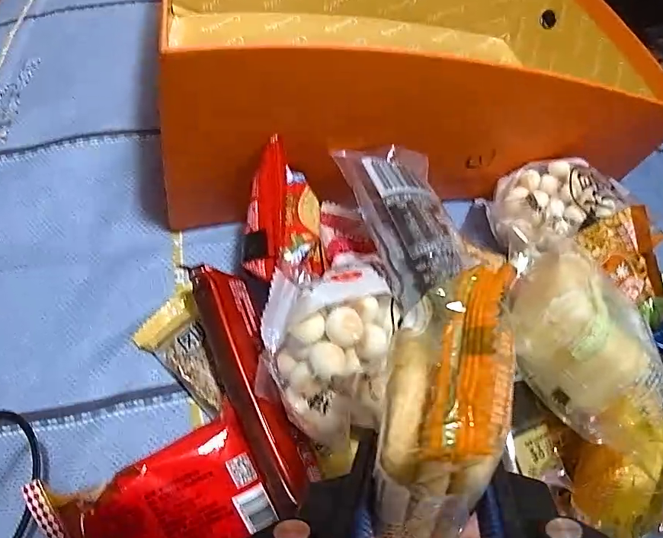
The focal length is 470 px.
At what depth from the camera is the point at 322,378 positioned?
0.159 metres

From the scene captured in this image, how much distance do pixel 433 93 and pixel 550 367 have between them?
12.8cm

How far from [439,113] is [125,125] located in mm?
191

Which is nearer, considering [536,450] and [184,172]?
[536,450]

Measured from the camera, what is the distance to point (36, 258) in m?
0.217

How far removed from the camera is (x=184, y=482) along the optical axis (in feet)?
0.515

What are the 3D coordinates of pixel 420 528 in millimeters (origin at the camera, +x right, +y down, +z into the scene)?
(18, 57, 90)

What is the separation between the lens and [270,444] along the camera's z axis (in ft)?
0.545

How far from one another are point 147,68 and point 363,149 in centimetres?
18.7

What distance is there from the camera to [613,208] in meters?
0.231

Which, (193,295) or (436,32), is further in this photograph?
(436,32)

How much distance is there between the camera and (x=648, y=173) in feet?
1.264

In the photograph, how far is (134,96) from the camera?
0.281 meters

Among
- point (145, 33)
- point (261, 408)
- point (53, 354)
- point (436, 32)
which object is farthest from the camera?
point (436, 32)

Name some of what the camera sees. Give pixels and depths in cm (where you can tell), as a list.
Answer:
- open orange box (370, 101): 19.4 cm
- pale bread bag (584, 337): 13.6 cm
- black cable (35, 451)

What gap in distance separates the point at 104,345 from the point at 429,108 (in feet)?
0.617

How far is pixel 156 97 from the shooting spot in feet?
0.932

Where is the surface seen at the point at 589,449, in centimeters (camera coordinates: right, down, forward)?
(9.9, 6.9, 15.2)
